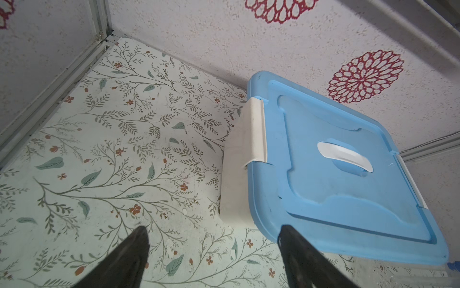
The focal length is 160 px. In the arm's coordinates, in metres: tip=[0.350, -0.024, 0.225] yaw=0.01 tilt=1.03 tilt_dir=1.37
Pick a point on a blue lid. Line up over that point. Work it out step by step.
Blue lid: pixel (350, 204)
Where the gripper would land: (171, 241)
Gap right in the picture ≈ 0.203 m
Gap up in the picture ≈ 0.036 m
Picture right, in the arm's axes = (cos(yaw), sin(yaw)) = (cos(0.01), sin(0.01)) = (1.000, 0.010)
Picture up, in the arm's axes = (-sin(yaw), cos(yaw)) = (-0.010, 1.000)
Move = gap right · picture right + gap up · picture up = 0.203 · (1.000, 0.010) + 0.036 · (-0.010, 1.000) = (0.203, 0.038) m
Target = tip + move = (0.350, -0.024) + (0.203, 0.038) = (0.553, 0.014) m
Length of the move = √(0.203² + 0.038²) = 0.207 m
Already lined up (within 0.02 m)? 0.207 ≥ 0.02, so no
